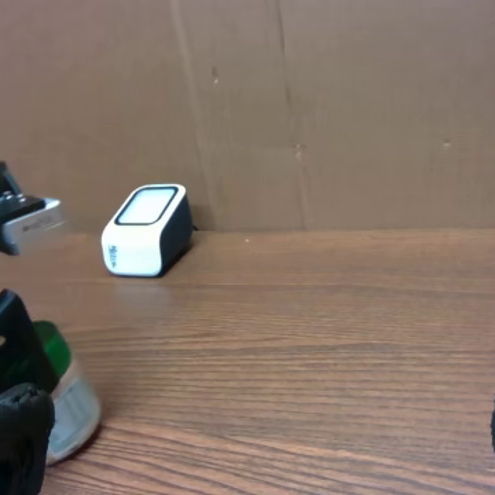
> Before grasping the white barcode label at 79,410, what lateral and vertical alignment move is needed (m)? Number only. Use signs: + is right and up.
(-0.148, -0.172)
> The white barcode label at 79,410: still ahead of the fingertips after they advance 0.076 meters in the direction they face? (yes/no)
yes
